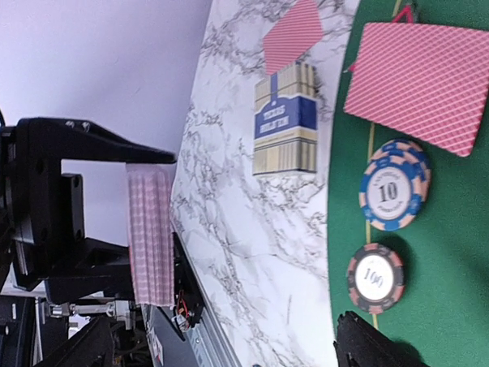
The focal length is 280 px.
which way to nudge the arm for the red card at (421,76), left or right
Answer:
With respect to the fingers, the red card at (421,76) is located on the right.
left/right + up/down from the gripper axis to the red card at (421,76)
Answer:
Aligning the claw with the red card at (421,76) in the gripper frame takes 10.2 cm to the right and 9.3 cm up.
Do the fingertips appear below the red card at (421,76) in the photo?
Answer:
Yes.
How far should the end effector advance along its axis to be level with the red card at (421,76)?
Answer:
The fingertips would draw even with the red card at (421,76) after a forward move of 6.4 cm.
